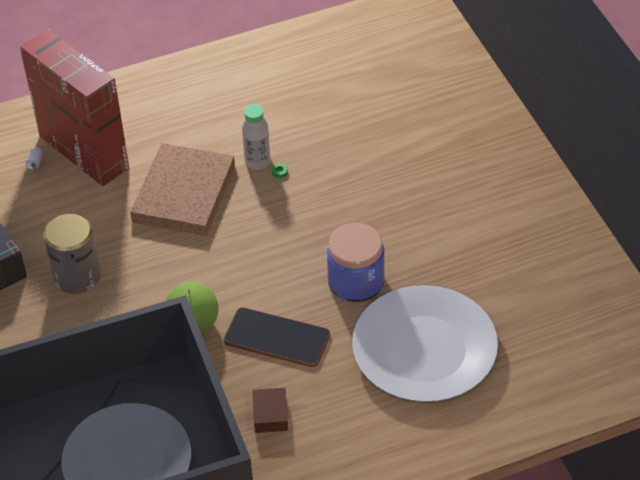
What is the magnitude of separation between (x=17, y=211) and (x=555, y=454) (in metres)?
0.94

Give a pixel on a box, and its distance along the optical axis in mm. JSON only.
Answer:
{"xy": [75, 106], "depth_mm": 2663}

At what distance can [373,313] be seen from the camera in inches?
100.76

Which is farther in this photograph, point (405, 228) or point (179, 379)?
point (405, 228)

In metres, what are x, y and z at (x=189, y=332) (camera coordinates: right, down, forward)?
(-0.188, 0.133, 2.450)

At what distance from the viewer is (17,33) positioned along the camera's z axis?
406.9cm

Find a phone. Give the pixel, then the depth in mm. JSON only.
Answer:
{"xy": [277, 337], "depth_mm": 2546}

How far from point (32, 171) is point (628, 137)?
3.163ft

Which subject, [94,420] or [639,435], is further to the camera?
[639,435]

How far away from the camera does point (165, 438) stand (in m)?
2.43

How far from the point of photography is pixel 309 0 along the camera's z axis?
411.7cm

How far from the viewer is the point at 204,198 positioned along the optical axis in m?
2.71

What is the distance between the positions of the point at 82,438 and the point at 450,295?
23.24 inches

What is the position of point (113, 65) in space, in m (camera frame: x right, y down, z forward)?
(-0.483, -0.408, 3.987)

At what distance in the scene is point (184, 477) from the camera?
225.7cm

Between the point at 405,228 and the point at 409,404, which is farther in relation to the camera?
the point at 405,228

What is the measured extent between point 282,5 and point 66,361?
1.83m

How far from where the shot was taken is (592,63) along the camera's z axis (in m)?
2.55

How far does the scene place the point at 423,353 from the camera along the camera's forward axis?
2.52 metres
